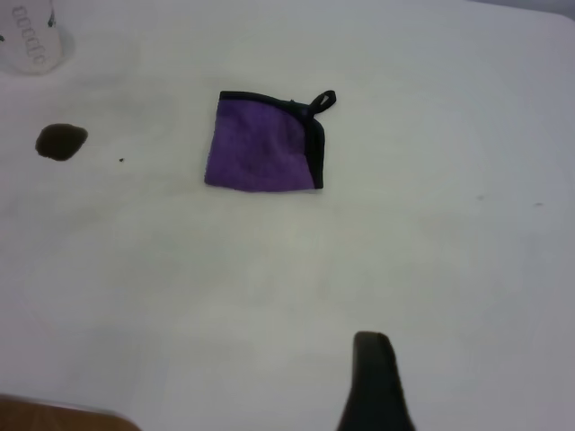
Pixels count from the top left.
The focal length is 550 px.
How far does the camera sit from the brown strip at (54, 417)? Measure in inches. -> 17.3 inches
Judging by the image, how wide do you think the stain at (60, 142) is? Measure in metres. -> 0.047 metres
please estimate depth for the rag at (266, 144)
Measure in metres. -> 0.572 metres
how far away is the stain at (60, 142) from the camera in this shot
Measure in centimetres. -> 58.0 centimetres
